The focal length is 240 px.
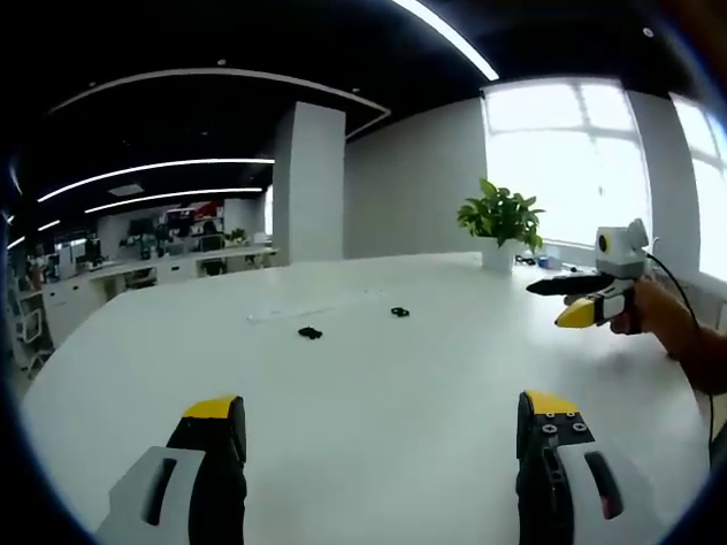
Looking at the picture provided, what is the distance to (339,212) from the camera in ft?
9.47

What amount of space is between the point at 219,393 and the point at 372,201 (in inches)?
133.47

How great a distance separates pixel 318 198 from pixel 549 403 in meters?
2.83

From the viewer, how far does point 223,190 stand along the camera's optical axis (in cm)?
495.5

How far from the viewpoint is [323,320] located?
368mm

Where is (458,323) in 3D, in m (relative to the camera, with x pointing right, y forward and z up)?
(0.143, 0.342, -0.076)

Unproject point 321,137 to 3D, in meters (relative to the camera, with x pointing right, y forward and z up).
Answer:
(-0.510, 2.541, 1.601)

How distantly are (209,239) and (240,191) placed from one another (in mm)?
2172

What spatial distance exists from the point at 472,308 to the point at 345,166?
3839mm

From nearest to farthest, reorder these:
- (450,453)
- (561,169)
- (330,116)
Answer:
1. (450,453)
2. (561,169)
3. (330,116)

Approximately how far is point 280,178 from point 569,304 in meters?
2.99

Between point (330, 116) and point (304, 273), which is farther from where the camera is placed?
point (330, 116)

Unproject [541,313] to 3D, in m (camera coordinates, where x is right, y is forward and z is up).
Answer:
(0.328, 0.359, -0.072)

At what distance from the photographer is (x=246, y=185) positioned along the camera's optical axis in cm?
523.0

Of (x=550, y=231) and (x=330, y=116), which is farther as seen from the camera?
(x=330, y=116)

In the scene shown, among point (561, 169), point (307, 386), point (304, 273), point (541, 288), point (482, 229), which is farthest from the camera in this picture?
point (561, 169)

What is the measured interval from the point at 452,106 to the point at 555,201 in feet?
5.09

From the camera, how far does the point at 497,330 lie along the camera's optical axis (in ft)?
1.00

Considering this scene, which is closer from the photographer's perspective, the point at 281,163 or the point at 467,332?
the point at 467,332

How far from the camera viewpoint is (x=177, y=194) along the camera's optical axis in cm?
426.7

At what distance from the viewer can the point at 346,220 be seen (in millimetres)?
3848

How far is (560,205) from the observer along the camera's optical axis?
1.61 meters

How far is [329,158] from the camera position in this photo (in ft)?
8.72
